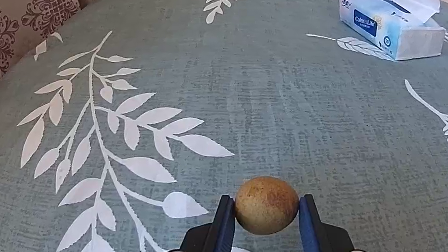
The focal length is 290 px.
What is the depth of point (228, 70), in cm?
27.0
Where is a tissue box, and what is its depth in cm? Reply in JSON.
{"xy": [372, 14], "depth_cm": 31.0}
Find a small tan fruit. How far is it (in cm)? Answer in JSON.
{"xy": [265, 200], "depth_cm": 11.3}
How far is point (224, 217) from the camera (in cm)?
10.4
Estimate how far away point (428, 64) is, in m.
0.30
